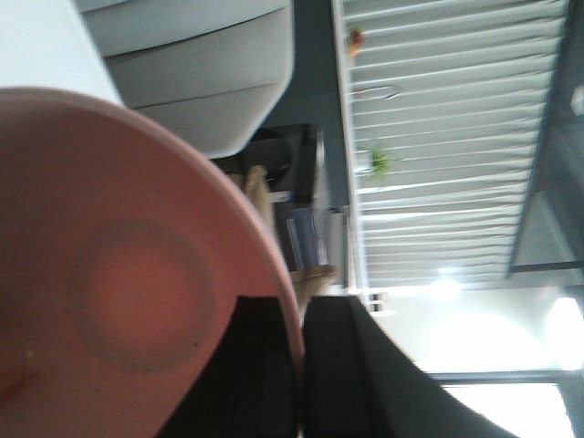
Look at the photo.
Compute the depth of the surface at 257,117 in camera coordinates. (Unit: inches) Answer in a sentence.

In this image, the depth of the surface at 257,117 is roughly 40.2 in.

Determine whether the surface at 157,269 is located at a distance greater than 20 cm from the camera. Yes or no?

no

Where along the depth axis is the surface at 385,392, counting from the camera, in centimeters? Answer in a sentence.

The surface at 385,392 appears at a camera distance of 7.2 cm.

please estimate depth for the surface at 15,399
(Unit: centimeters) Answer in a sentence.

The surface at 15,399 is at a depth of 14.9 cm.

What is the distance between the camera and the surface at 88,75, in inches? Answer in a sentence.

In this image, the depth of the surface at 88,75 is roughly 21.0 in.

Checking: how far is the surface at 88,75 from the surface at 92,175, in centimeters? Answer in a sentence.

The direct distance between the surface at 88,75 and the surface at 92,175 works out to 45.2 cm.

